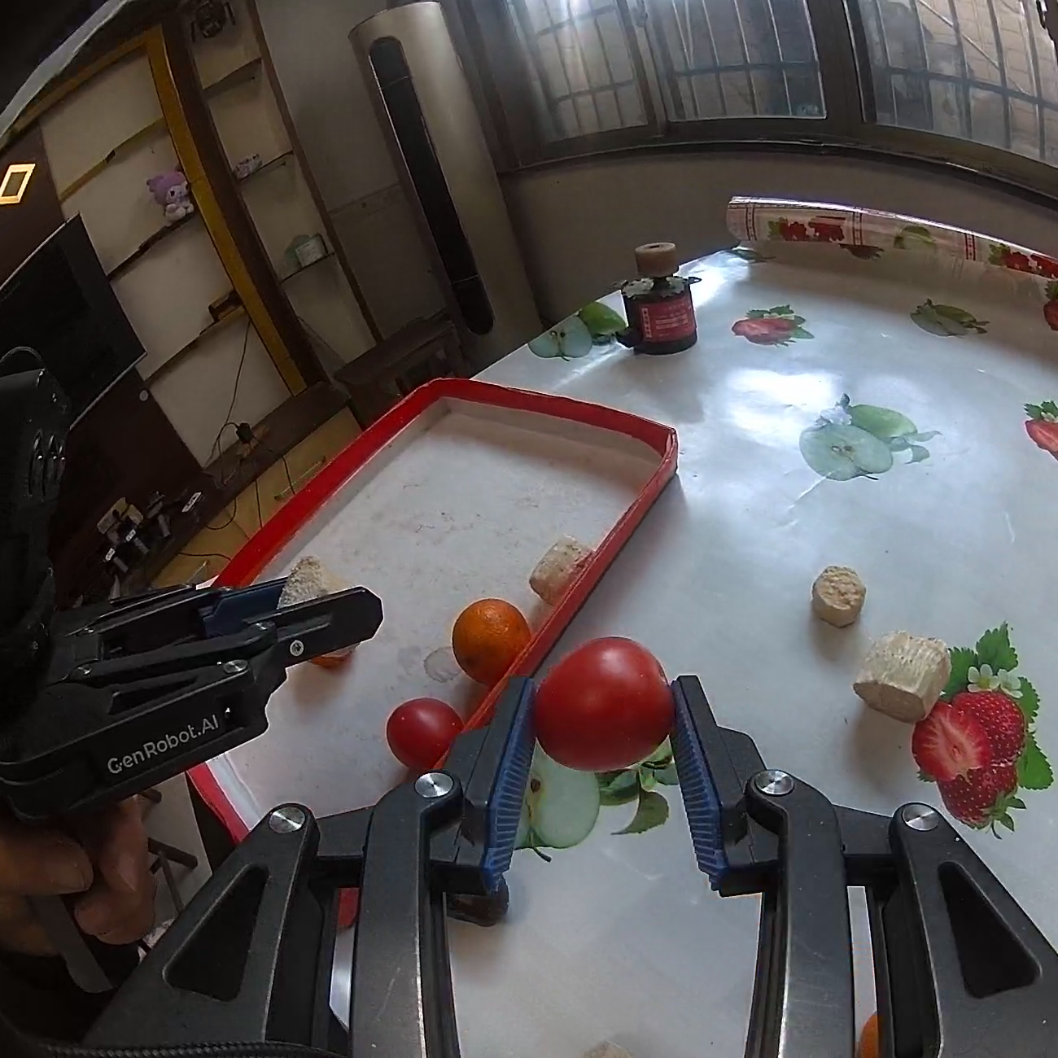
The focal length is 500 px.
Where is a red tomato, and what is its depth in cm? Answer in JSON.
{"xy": [601, 714], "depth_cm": 10.9}
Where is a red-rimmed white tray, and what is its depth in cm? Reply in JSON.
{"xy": [439, 512], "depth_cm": 29.8}
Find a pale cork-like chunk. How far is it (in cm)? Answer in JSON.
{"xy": [900, 681], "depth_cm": 15.4}
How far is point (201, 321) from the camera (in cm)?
130.3
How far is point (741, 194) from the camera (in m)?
1.148
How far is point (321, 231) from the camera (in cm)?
141.6
